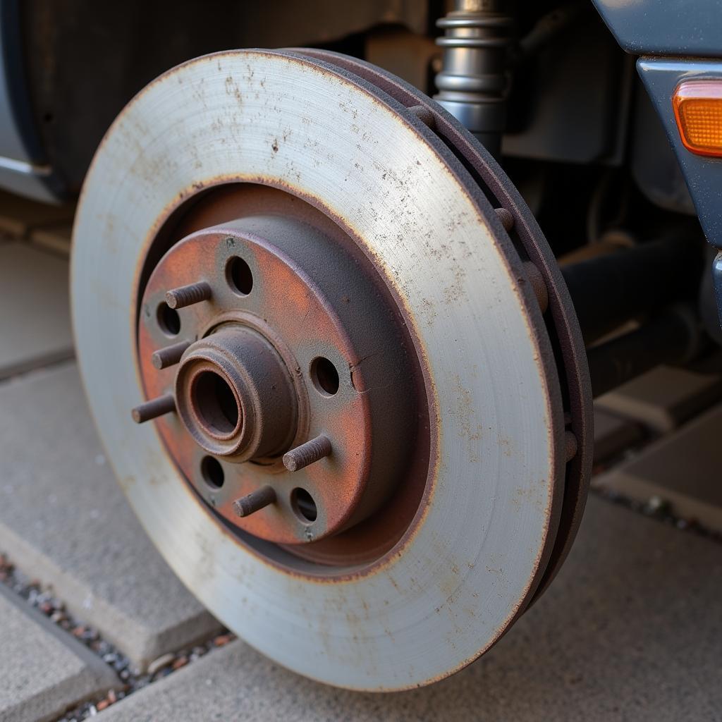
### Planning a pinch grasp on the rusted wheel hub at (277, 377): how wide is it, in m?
0.148 m

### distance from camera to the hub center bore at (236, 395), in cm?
59.6 cm

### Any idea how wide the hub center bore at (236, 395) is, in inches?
2.2 in

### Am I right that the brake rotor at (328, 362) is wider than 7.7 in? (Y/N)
Y

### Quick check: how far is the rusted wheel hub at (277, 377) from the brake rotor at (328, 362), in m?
0.022 m

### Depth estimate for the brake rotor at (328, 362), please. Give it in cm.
60.1 cm

